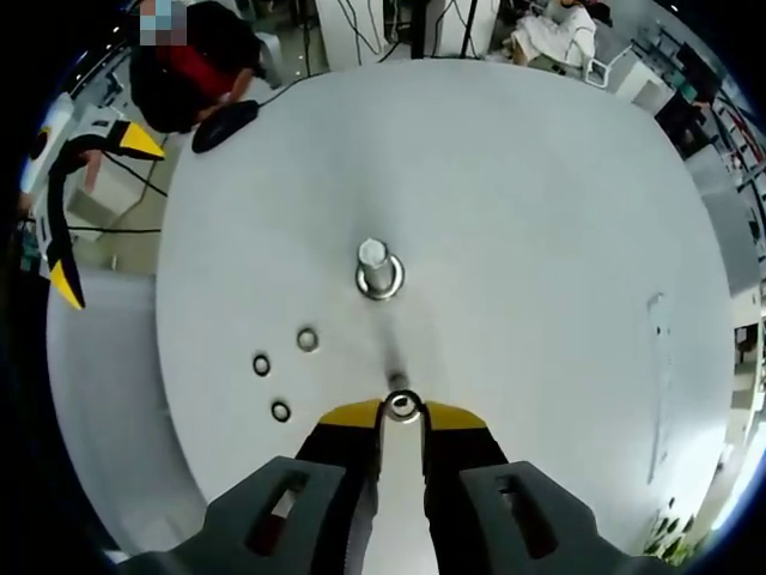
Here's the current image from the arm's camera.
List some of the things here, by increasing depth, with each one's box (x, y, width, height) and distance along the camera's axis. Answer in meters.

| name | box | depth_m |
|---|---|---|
| silver metal bolt | [357, 238, 48, 63] | 0.145 |
| black computer mouse | [192, 101, 68, 52] | 0.225 |

